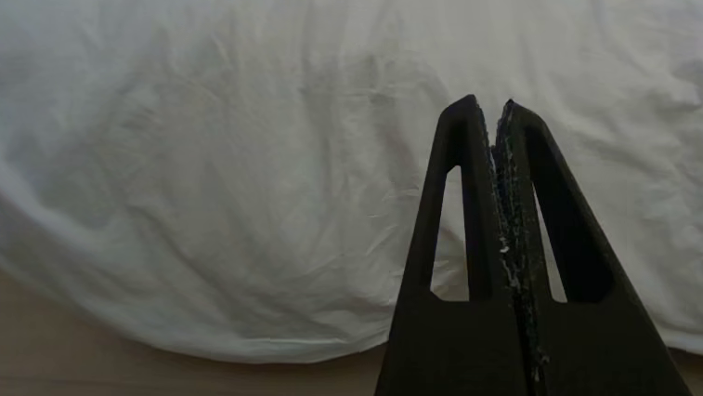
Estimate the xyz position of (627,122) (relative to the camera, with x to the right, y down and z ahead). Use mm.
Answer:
(251, -68, 514)

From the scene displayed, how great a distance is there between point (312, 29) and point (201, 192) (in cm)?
21.1

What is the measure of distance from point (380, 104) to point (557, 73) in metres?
0.168

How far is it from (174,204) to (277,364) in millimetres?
371

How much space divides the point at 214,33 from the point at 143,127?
0.411ft

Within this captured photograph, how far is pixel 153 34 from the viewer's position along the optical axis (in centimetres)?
62.6

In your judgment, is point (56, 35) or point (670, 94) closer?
point (670, 94)

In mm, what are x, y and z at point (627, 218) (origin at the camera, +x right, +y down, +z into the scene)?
(264, 21, 548)

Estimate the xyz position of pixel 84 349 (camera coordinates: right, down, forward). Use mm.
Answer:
(-405, 231, 1033)

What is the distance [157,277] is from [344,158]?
11.15 inches

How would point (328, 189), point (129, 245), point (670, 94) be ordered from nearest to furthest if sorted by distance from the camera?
1. point (670, 94)
2. point (328, 189)
3. point (129, 245)

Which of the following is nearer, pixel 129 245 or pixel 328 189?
pixel 328 189

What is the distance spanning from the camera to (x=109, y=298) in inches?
29.49

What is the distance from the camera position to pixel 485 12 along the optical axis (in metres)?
0.550

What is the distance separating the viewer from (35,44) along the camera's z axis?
2.158 feet

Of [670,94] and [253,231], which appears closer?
[670,94]

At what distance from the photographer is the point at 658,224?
0.549 metres

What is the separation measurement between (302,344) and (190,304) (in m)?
0.137

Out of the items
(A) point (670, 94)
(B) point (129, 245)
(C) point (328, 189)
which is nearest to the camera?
(A) point (670, 94)

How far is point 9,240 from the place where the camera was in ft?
2.384

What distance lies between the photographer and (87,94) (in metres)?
0.651

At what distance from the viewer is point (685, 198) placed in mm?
536

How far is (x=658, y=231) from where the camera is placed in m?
0.551
